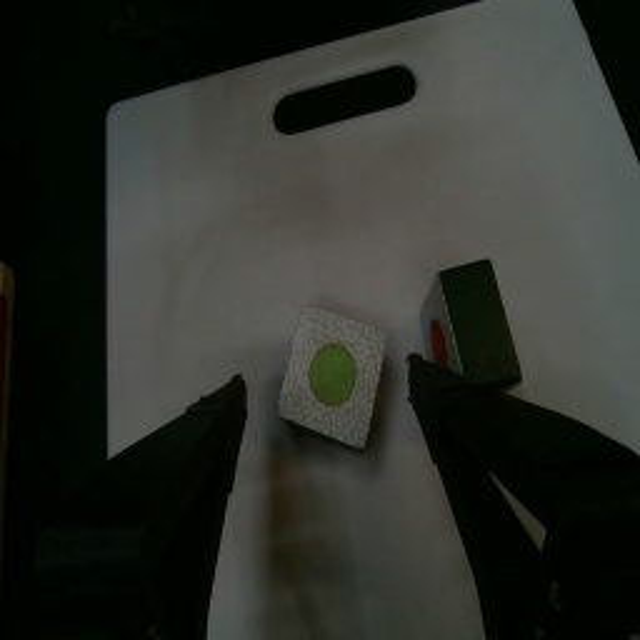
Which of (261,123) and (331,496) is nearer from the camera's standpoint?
(331,496)

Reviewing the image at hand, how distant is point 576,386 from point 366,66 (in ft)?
0.47

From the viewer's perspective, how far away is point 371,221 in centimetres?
17.3

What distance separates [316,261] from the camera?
17.1 cm

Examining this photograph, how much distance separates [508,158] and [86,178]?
0.20 metres

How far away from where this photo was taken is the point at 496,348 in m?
0.12

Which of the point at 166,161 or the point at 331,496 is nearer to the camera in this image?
the point at 331,496

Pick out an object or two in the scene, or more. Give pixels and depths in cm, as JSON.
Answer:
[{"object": "white cutting board", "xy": [226, 226], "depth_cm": 17.9}]

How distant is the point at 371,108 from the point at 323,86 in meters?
0.03

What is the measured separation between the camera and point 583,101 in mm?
177

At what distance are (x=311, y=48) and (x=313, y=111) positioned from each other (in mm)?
29

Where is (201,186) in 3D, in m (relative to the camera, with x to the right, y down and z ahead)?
(-0.057, -0.049, 0.185)

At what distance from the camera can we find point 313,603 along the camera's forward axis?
14.1 cm

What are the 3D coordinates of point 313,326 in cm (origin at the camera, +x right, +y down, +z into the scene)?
(-0.3, 0.1, 14.2)

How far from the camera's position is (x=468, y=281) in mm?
129

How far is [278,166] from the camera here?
0.18 meters

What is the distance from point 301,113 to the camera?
0.622 feet
